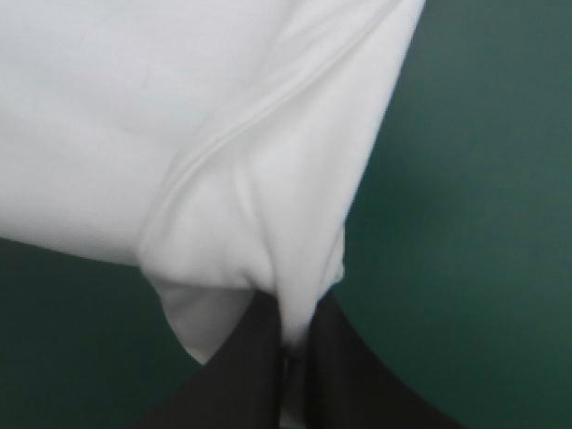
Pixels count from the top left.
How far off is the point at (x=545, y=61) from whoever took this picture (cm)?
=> 18.4 cm
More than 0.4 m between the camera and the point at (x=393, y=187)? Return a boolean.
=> false
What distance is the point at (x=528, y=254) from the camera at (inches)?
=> 7.9 in
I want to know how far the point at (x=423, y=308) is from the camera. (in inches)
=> 8.4 in
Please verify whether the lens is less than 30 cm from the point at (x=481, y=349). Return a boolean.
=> true
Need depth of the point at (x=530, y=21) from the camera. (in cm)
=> 18.2 cm
